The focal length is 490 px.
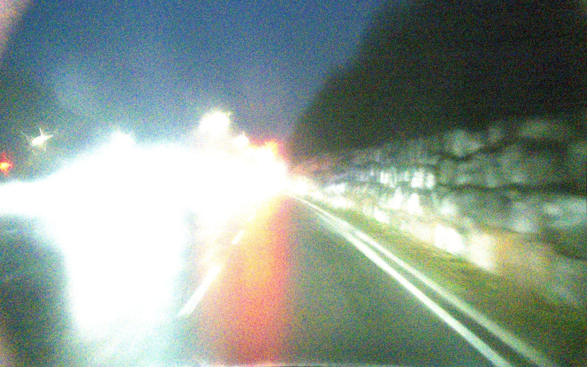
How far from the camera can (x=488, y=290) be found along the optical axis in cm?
616

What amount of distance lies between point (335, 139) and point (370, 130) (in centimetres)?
1981

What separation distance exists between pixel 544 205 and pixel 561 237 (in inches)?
18.3

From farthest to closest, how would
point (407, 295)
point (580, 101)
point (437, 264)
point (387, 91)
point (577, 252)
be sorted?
point (387, 91), point (580, 101), point (437, 264), point (407, 295), point (577, 252)

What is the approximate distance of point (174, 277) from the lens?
747 cm

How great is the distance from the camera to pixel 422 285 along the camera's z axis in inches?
282

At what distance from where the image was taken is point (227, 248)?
35.6 feet

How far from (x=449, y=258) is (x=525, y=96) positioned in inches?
322

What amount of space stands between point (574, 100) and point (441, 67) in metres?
10.5

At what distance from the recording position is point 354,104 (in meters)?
36.8

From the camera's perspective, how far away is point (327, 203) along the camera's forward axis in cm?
2715

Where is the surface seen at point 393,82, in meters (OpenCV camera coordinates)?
(5.77, -5.68, 30.06)

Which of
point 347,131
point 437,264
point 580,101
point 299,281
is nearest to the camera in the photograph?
point 299,281

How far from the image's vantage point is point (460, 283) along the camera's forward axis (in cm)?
676

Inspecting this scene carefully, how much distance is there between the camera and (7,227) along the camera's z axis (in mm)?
14657

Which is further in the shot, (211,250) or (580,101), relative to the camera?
(580,101)

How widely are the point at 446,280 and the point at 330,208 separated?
16386 millimetres

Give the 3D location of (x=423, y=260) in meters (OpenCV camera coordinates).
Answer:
(2.20, 1.33, 8.65)

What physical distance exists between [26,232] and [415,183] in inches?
420

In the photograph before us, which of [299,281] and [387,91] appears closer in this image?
[299,281]

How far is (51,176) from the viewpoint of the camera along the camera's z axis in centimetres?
3803

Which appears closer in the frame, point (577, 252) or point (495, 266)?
point (577, 252)

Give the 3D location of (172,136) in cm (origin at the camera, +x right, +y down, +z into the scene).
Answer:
(-1398, -468, 5502)
